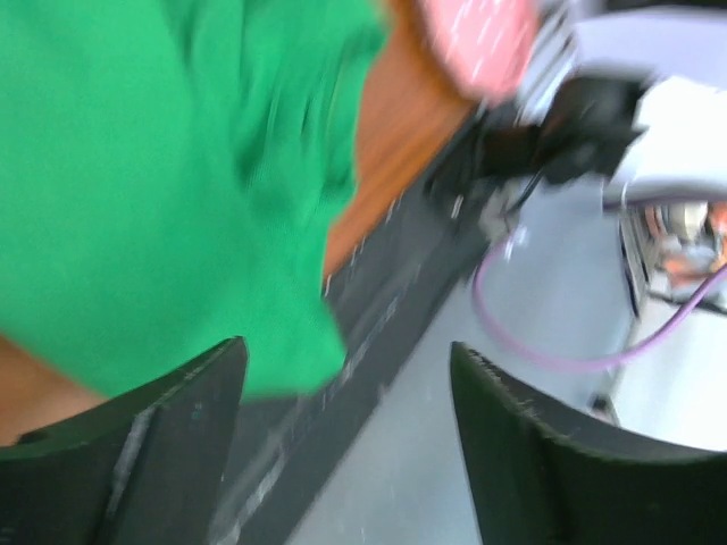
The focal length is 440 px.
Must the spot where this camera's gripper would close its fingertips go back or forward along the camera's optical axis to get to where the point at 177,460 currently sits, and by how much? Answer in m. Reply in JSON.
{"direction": "back", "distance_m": 0.054}

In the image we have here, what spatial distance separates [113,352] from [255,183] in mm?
125

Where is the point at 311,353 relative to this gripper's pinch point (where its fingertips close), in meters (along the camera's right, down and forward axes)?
(-0.026, 0.021, 0.110)

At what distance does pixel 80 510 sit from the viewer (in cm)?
6.3

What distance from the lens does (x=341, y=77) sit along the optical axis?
1.006 feet

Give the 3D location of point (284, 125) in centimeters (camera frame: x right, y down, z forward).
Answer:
(-5.5, -9.6, 28.2)

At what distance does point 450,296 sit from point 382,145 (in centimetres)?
16.0

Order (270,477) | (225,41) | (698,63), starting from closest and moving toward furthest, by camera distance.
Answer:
(225,41) → (270,477) → (698,63)

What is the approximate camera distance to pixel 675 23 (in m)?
0.535

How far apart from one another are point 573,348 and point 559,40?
43.1 cm

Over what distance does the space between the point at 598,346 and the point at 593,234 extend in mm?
182

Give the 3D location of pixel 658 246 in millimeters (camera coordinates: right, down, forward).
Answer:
(625, -63, 953)

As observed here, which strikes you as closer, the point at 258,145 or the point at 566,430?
the point at 566,430

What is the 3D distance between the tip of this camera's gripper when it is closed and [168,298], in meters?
0.117

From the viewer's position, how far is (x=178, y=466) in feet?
0.312

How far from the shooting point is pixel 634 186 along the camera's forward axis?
673 millimetres

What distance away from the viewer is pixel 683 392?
1.678 m

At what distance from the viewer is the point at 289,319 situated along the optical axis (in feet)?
0.820

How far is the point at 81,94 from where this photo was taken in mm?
181

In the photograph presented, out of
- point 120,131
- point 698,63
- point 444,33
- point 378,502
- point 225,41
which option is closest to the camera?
point 120,131

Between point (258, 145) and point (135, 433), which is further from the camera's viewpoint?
point (258, 145)

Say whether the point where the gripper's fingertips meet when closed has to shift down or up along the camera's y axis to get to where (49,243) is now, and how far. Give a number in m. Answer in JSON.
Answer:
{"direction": "up", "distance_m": 0.038}

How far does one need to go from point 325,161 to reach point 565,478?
0.276m

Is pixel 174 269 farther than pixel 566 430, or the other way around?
pixel 174 269

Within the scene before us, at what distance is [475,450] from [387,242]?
0.903ft

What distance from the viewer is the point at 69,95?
17.9cm

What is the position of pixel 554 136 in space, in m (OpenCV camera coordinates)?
(0.153, -0.115, 0.365)
